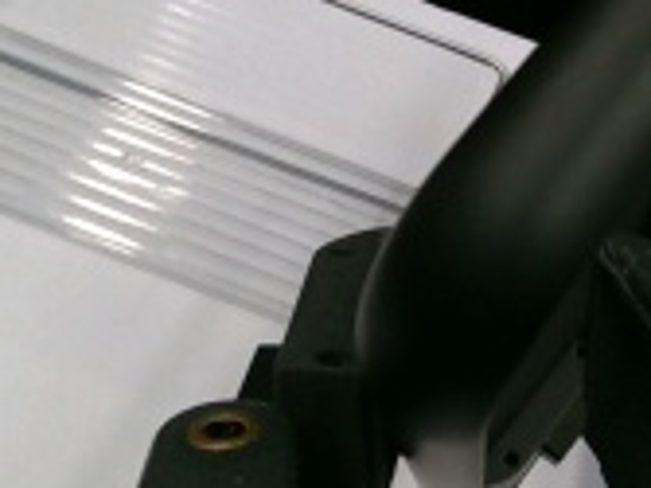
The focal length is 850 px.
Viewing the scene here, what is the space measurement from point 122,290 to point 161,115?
0.295 ft

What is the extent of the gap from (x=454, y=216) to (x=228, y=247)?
0.851 ft

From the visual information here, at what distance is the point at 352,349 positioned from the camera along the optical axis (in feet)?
0.279

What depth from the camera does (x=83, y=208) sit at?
1.098 feet

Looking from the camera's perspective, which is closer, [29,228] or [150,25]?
[29,228]

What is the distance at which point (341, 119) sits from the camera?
0.398m

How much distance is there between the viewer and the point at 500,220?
7.6cm

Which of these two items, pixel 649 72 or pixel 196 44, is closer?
pixel 649 72

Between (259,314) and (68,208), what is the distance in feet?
0.274

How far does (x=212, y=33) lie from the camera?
42.7 cm

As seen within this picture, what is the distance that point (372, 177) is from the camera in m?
0.372

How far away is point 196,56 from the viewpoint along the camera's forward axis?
1.351 feet

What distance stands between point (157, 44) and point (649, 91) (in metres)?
0.362

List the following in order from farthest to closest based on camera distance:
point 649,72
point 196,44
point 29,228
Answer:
point 196,44 → point 29,228 → point 649,72

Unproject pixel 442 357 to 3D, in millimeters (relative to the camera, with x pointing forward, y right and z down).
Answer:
(80, 11, 11)

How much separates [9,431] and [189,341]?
0.207 ft

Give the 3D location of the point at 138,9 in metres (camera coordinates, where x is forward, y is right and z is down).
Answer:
(0.430, -0.087, -0.111)

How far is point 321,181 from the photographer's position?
14.38 inches

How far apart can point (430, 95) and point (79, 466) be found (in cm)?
24.7

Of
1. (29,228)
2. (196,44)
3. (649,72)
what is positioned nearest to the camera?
(649,72)

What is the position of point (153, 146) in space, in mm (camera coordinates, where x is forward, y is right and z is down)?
(364, -69, -39)

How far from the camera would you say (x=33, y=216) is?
12.94 inches
